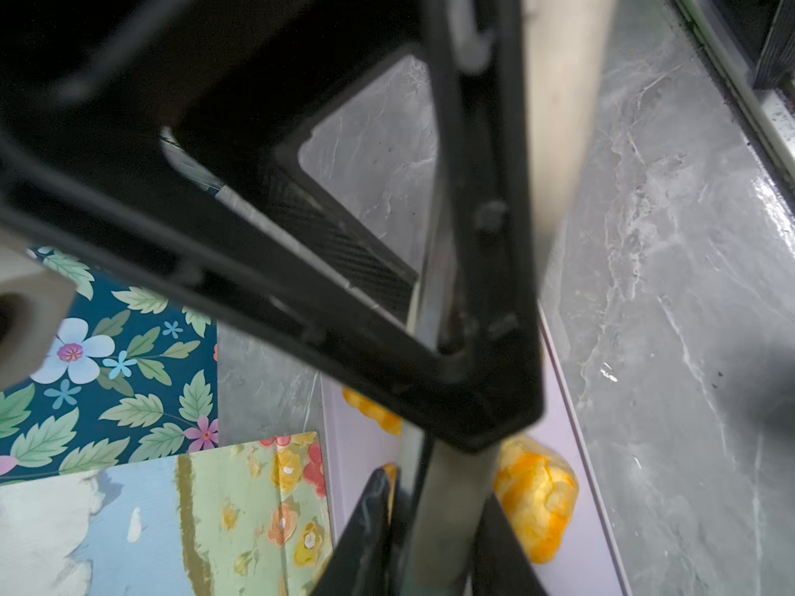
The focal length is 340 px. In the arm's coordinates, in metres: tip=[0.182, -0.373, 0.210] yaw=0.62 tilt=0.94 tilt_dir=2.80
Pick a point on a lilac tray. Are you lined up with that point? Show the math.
Lilac tray: pixel (583, 571)
Where the gripper would land if lowered straight down: (594, 426)
Error right in the picture: about -0.017 m
Error up in the picture: about -0.089 m
Picture right, in the arm's axes = (cos(yaw), sin(yaw)) = (cos(0.62), sin(0.62)) = (0.814, 0.581)
Picture up, in the arm's axes = (-sin(yaw), cos(yaw)) = (-0.581, 0.814)
Move = error right * picture right + error up * picture up = -0.017 * (0.814, 0.581) + (-0.089) * (-0.581, 0.814) = (0.038, -0.082) m
Target = tip + move = (0.182, -0.373) + (0.038, -0.082) = (0.220, -0.455) m
Distance to move = sqrt(0.038^2 + (-0.082)^2) = 0.090 m
Lined up (within 0.02 m)? 0.090 >= 0.02, so no
